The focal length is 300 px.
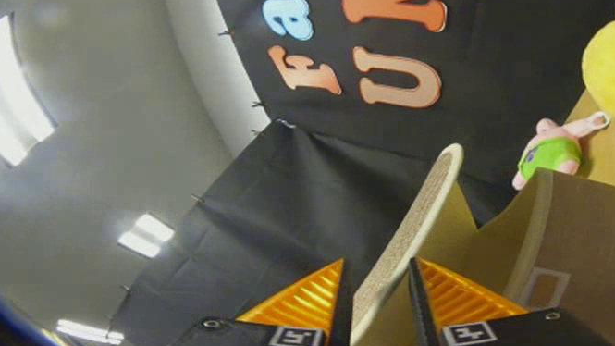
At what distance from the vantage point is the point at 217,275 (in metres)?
1.070

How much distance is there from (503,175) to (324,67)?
80.8 centimetres

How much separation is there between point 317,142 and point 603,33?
1.193 m

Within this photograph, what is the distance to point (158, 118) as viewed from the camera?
1319 mm

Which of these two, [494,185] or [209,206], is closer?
[494,185]

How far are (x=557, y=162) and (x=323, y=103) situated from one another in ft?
3.105

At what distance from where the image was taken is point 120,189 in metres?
1.213

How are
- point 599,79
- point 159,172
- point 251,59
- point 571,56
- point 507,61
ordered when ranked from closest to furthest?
point 599,79 → point 571,56 → point 507,61 → point 251,59 → point 159,172

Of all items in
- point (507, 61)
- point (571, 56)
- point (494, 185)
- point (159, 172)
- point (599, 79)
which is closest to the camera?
point (599, 79)

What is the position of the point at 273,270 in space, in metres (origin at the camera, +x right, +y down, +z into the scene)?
(-0.138, 0.403, 1.050)

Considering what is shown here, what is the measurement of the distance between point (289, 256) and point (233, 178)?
1.560 feet

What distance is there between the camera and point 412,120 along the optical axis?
1.010 metres

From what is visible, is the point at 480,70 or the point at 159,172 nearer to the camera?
the point at 480,70

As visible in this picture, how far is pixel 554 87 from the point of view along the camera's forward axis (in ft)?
1.874

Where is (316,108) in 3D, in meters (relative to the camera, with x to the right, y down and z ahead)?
(0.033, -0.307, 1.245)

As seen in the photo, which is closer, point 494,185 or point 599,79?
point 599,79

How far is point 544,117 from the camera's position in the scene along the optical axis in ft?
2.182

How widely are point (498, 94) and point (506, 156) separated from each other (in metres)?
0.292

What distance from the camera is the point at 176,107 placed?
1.393m

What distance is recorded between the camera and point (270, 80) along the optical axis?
1244 mm

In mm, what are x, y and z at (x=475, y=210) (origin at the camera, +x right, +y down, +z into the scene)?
(591, 164, 953)

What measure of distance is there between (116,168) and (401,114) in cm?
124.4

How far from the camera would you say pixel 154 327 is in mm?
950
